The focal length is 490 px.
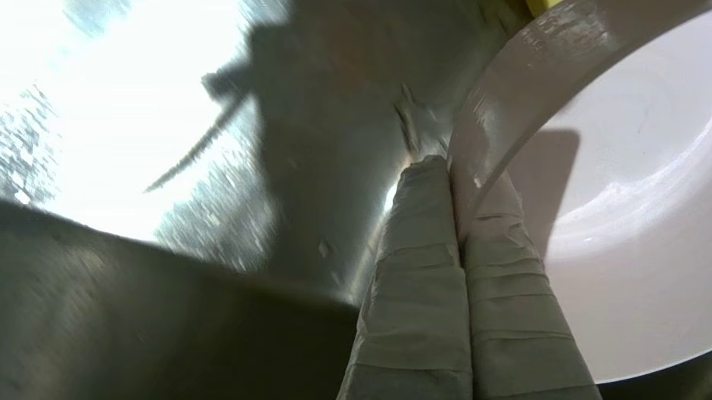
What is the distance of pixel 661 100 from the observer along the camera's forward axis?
16.6cm

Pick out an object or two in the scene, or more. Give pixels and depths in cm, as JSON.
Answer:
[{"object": "pink bowl", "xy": [680, 179], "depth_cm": 18.4}]

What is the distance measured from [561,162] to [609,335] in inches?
2.76

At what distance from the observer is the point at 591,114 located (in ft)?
0.55

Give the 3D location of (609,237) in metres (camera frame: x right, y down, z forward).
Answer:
(0.109, 0.016, 0.198)

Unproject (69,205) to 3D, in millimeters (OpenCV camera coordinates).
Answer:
(-175, 3, 317)

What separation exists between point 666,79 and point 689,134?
31mm

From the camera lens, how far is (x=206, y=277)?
13.89 inches

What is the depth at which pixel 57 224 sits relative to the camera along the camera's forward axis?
318 millimetres

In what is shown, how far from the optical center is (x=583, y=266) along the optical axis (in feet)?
0.64

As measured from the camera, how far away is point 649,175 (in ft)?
0.61

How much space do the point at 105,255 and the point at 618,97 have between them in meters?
0.31

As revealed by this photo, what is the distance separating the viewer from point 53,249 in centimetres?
32.1

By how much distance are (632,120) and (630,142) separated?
1.1 centimetres

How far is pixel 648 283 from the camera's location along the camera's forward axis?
0.619 feet
